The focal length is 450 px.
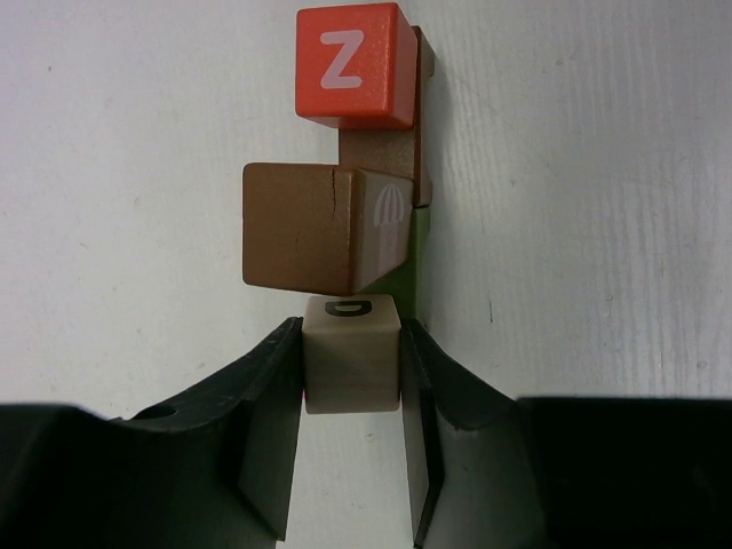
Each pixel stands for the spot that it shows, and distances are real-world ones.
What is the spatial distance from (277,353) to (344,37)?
0.090 metres

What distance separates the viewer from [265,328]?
0.724 feet

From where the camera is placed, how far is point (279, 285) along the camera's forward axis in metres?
0.109

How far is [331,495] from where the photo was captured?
0.226 metres

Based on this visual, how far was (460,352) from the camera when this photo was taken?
7.77 inches

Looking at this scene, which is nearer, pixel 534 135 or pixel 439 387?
pixel 439 387

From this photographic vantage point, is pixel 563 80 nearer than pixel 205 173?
Yes

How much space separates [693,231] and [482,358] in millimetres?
94

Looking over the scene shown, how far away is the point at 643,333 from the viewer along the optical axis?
6.91 inches

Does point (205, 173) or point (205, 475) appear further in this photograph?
point (205, 173)

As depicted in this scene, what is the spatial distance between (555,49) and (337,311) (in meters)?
0.129

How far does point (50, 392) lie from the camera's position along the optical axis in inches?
10.65

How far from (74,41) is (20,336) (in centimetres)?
17.5

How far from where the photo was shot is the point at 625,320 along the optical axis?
177 mm

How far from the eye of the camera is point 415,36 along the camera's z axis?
145mm

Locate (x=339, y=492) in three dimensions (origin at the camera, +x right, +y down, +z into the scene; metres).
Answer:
(-0.017, 0.109, 0.225)

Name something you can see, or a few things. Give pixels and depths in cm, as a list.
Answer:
- brown block (300,227): 10.5 cm
- worktop (138,172): 22.6 cm
- tan block (351,371): 13.1 cm

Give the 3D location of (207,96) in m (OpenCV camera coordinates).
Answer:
(-0.078, -0.086, 0.209)
